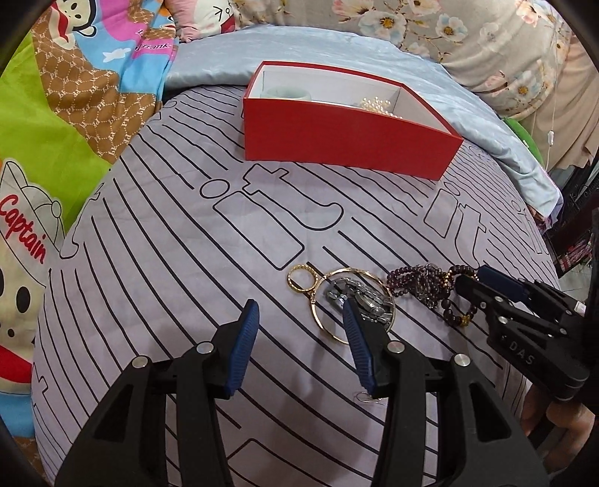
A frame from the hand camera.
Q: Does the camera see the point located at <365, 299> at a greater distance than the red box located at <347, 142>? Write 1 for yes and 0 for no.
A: 0
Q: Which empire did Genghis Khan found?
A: Genghis Khan founded the Mongol Empire.
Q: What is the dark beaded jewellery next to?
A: A gold-coloured ring
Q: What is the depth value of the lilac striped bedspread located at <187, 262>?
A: 14.7 centimeters.
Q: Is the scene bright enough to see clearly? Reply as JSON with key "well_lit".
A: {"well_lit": true}
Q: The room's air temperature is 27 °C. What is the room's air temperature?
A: The room's air temperature is 27 °C.
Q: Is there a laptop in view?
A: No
